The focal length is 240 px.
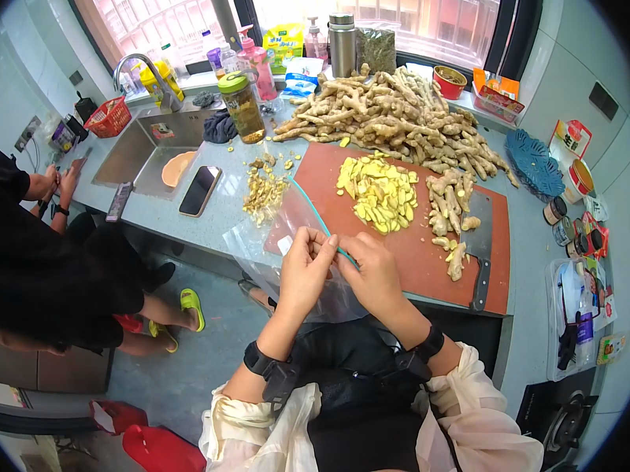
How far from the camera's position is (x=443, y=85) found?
1.780 feet

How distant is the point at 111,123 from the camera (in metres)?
0.70

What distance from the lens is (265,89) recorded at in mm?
649

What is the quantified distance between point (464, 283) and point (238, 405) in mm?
448

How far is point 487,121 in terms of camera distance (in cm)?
57.6

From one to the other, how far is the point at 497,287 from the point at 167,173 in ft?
3.73

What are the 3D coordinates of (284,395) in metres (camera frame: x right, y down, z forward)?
(-0.037, 0.210, 0.265)

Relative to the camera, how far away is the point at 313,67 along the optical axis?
0.65 meters

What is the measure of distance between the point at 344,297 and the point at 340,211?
0.18 meters

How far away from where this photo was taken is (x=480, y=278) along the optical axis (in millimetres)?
390

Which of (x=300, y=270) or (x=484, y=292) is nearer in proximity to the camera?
(x=300, y=270)

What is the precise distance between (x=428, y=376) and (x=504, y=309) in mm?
241

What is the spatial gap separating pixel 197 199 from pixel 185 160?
43.6 centimetres

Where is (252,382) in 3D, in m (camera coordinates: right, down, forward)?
(-0.086, 0.213, 0.293)

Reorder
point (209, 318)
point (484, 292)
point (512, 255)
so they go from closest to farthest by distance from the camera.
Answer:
point (484, 292) < point (512, 255) < point (209, 318)

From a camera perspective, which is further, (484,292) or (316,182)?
(316,182)

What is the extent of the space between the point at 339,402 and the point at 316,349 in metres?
0.15

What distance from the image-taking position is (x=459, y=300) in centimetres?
39.6

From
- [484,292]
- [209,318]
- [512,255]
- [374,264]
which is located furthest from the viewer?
[209,318]

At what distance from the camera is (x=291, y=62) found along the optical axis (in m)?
0.66

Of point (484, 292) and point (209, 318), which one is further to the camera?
point (209, 318)

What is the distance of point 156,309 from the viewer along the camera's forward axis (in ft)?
2.86

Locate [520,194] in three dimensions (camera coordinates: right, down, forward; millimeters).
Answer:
(576, -109, 483)
